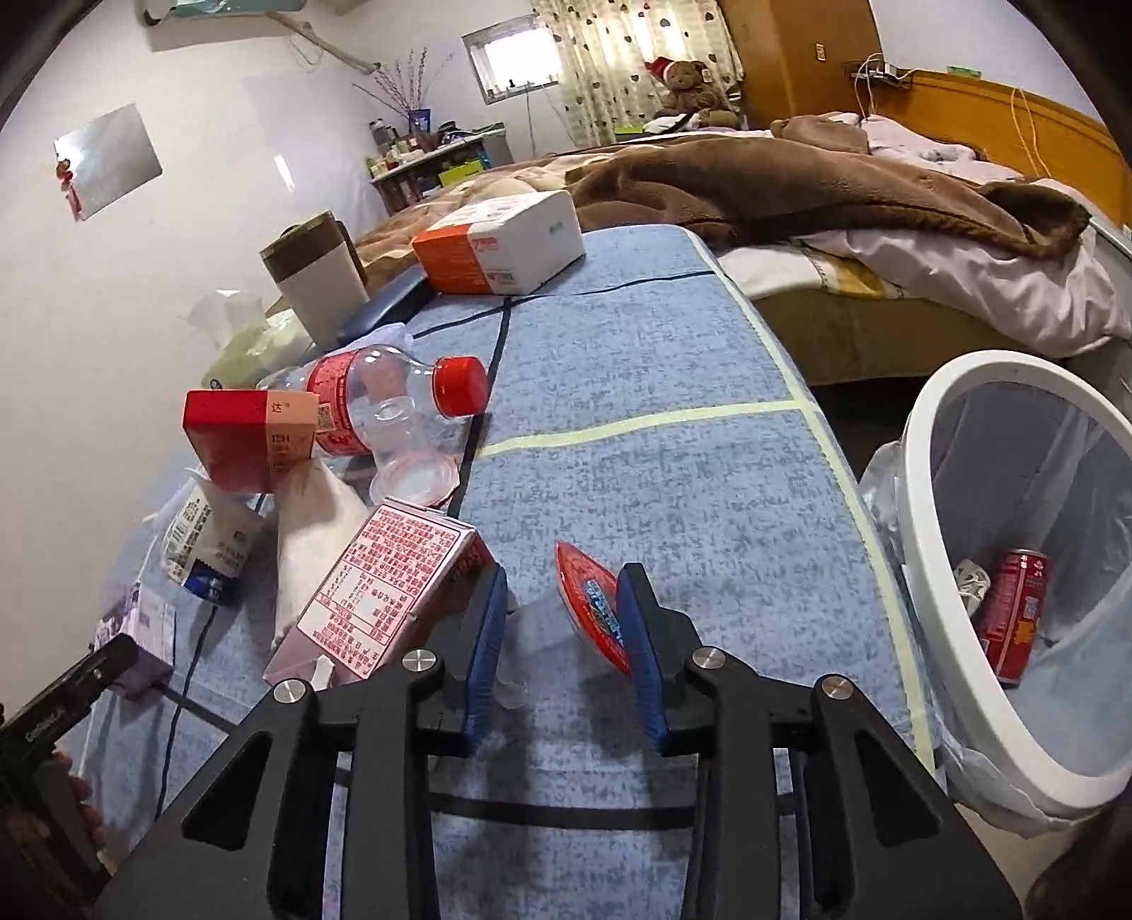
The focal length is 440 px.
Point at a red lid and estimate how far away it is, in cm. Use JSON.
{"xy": [461, 388], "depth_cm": 20.2}
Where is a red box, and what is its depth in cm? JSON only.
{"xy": [249, 436], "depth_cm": 14.6}
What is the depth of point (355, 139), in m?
1.724
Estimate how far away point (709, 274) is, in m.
0.275
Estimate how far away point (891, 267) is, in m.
0.410
